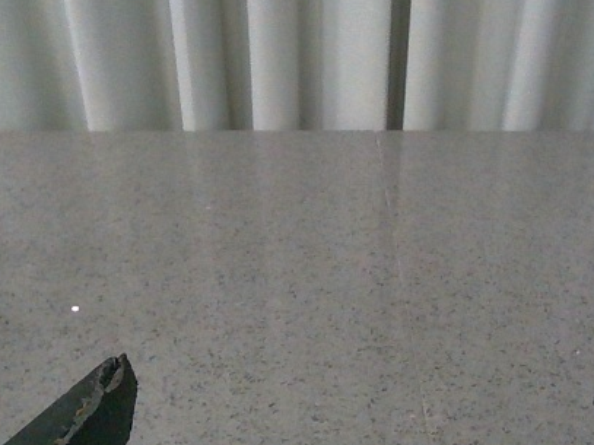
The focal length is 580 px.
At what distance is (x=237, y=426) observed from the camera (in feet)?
0.945

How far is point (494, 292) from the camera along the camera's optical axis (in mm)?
387

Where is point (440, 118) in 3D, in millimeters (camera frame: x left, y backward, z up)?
(-169, -688, 122)

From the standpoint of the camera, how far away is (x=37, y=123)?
0.746 metres

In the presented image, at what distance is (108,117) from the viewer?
2.339ft

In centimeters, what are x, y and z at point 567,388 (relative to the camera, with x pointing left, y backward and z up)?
(-14.6, -30.8, -9.0)

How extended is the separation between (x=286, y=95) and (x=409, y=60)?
0.147 m

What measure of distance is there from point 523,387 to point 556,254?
0.154m

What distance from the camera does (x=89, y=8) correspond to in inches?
25.66

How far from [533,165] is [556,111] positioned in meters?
0.145

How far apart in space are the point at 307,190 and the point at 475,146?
8.37 inches

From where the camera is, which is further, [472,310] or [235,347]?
[472,310]

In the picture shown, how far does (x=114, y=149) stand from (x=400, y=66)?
33.8 cm

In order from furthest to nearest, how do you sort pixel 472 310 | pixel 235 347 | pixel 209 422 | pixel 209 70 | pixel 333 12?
pixel 209 70 → pixel 333 12 → pixel 472 310 → pixel 235 347 → pixel 209 422

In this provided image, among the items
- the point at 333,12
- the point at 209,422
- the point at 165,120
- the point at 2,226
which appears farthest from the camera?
the point at 165,120

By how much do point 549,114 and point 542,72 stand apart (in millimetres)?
58

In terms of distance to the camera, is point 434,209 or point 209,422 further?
point 434,209

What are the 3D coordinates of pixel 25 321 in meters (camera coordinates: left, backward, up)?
(0.172, -0.368, -0.063)

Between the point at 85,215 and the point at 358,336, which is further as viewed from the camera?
the point at 85,215

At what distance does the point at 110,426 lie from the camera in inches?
3.48

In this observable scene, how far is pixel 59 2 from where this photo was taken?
0.660m

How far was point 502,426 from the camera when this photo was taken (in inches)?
11.22

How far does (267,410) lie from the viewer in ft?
0.976
